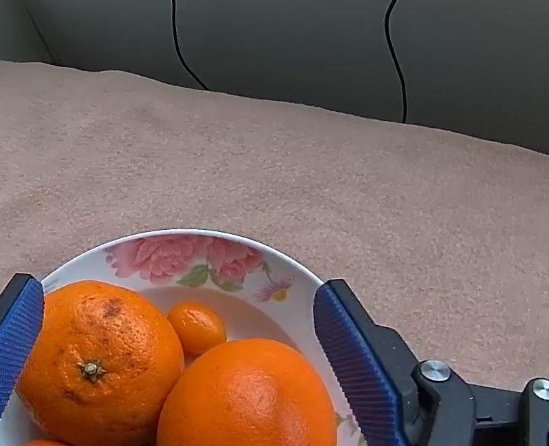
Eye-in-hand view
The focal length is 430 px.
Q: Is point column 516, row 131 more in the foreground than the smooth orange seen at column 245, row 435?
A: no
